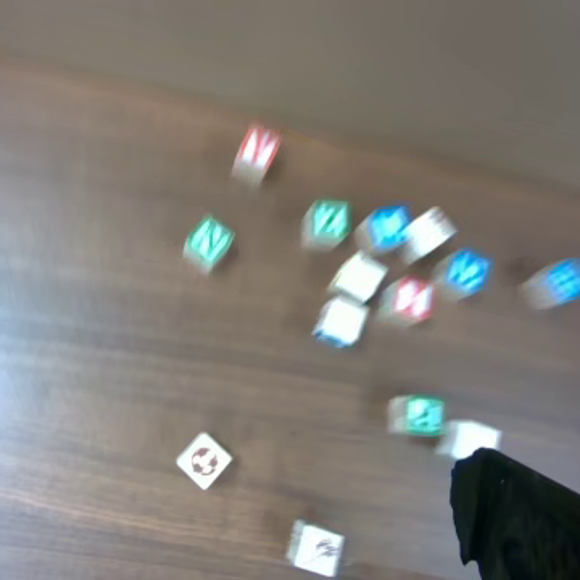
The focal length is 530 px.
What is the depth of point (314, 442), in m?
0.441
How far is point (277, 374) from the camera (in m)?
0.452
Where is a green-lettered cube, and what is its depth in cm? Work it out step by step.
Pixel: (207, 244)
Edges: (193, 263), (223, 225)
Size in the image = sqrt((223 - 193)^2 + (263 - 225)^2) = 48 px
True size ≈ 4.1 cm
Distance = focal length * true size / size in the image = 530 * 4.1 / 48 = 45.3 cm
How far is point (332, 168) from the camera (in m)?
0.505
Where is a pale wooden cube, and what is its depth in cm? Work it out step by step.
Pixel: (261, 144)
Edges: (243, 180), (269, 128)
Size in the image = sqrt((269 - 243)^2 + (180 - 128)^2) = 58 px
True size ≈ 5.2 cm
Distance = focal length * true size / size in the image = 530 * 5.2 / 58 = 47.5 cm
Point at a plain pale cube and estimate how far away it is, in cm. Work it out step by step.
Pixel: (358, 281)
Edges: (348, 295), (371, 258)
Size in the image = sqrt((371 - 348)^2 + (295 - 258)^2) = 44 px
True size ≈ 3.8 cm
Distance = focal length * true size / size in the image = 530 * 3.8 / 44 = 45.8 cm
